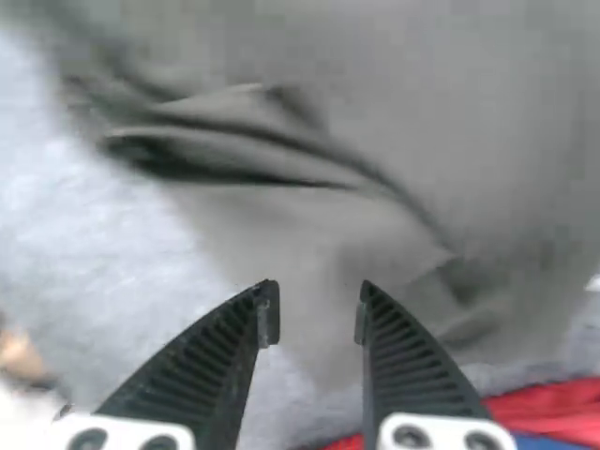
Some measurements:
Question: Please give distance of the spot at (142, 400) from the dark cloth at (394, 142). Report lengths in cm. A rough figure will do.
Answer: 11 cm.

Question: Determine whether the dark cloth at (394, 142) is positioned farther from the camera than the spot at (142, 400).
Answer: Yes.

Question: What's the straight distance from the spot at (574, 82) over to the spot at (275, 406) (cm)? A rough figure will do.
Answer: 18 cm.

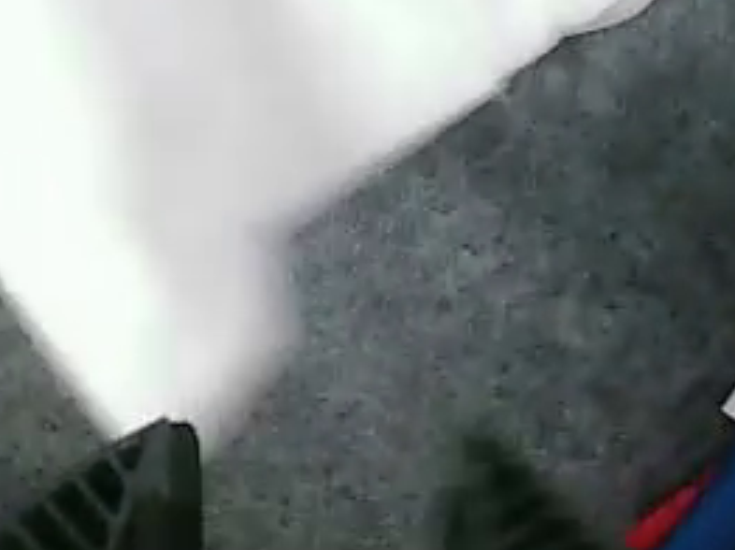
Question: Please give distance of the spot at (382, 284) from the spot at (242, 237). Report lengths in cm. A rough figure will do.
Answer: 3 cm.

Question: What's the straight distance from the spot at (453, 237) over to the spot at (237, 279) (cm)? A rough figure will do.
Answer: 4 cm.

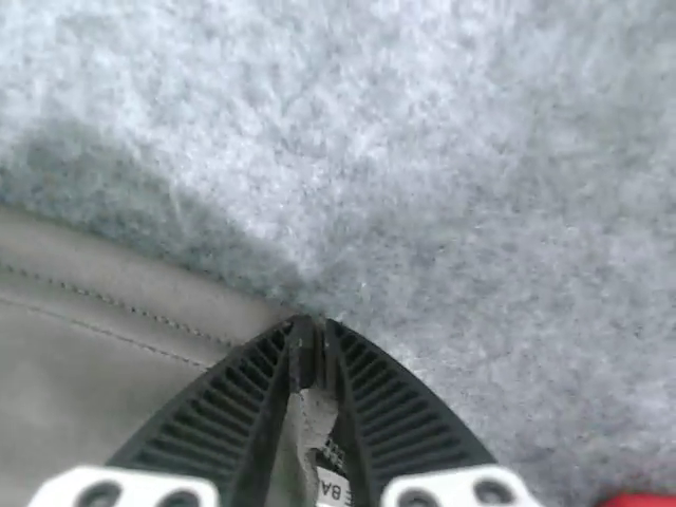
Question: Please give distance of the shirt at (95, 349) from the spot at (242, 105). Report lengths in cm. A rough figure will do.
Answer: 7 cm.

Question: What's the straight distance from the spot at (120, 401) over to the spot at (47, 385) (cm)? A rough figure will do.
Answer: 2 cm.

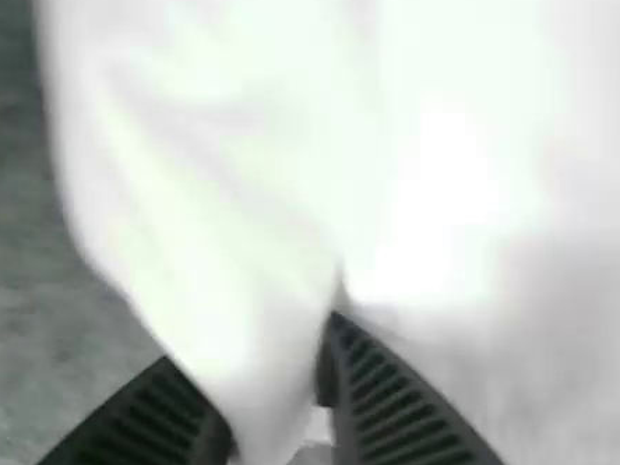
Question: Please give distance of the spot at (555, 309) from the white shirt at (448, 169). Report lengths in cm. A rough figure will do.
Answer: 4 cm.

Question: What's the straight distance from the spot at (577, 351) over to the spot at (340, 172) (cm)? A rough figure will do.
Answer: 6 cm.

